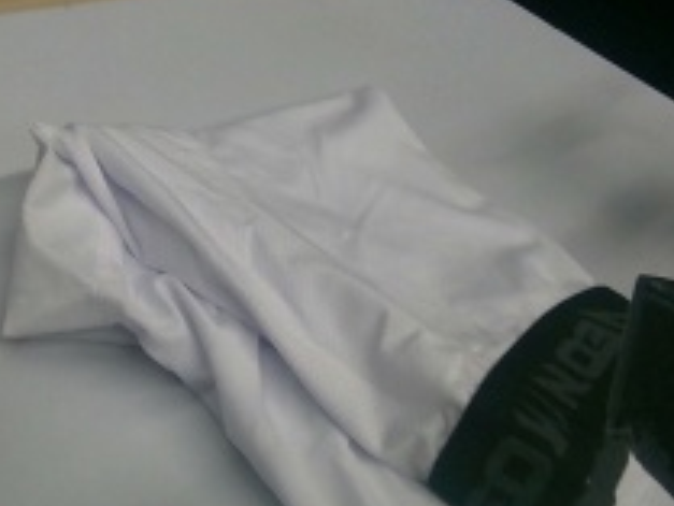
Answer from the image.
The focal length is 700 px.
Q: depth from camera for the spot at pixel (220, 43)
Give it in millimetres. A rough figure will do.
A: 399
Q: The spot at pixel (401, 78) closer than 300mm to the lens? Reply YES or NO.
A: NO
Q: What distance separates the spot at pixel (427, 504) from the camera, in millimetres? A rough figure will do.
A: 229
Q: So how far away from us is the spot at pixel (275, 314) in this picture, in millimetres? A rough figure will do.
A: 230
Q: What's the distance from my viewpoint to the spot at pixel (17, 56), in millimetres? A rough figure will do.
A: 318
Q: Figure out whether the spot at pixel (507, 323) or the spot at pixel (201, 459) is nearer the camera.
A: spot at pixel (201, 459)
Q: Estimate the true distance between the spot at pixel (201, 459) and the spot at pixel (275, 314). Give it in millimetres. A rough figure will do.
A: 52
